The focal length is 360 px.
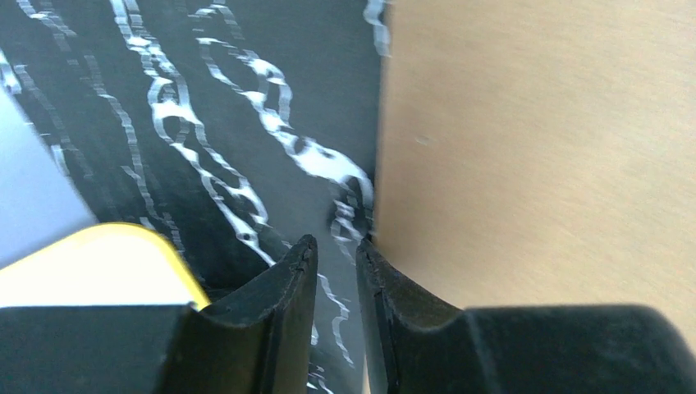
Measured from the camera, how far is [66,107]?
187mm

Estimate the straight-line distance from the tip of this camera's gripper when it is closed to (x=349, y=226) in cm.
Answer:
0.9

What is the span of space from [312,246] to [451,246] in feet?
0.175

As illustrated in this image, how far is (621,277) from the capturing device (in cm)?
11.4

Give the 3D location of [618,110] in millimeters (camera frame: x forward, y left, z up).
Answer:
(95, -75, 24)

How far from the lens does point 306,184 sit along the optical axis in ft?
0.487

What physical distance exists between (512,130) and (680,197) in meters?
0.048

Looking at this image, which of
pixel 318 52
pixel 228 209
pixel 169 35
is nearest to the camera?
pixel 318 52

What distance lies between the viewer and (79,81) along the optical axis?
0.175 meters

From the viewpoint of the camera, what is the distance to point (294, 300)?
0.090 m

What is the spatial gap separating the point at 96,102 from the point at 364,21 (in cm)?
14.6

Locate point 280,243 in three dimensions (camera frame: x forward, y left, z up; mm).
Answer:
(170, 29, -21)

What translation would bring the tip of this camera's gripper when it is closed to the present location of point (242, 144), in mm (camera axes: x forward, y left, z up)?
(2, 40, 42)

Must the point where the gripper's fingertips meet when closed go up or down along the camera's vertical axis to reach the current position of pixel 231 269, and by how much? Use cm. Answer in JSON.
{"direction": "down", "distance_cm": 2.0}

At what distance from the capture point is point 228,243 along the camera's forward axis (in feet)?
0.608

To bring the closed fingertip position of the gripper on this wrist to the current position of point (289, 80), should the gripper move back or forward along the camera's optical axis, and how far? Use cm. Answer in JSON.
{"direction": "back", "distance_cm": 1.9}

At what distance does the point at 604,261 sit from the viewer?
0.114m

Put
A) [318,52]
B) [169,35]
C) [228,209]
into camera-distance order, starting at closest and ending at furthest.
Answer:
1. [318,52]
2. [169,35]
3. [228,209]

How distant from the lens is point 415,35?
10.7 cm

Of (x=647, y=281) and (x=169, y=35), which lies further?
(x=169, y=35)

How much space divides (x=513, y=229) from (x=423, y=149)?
41mm

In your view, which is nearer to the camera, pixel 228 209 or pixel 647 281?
pixel 647 281

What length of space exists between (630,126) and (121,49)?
191 millimetres

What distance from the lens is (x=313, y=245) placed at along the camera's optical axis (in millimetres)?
139

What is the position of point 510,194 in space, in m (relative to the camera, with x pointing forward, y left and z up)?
(0.116, -0.056, 0.002)

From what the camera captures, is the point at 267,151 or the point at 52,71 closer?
the point at 267,151
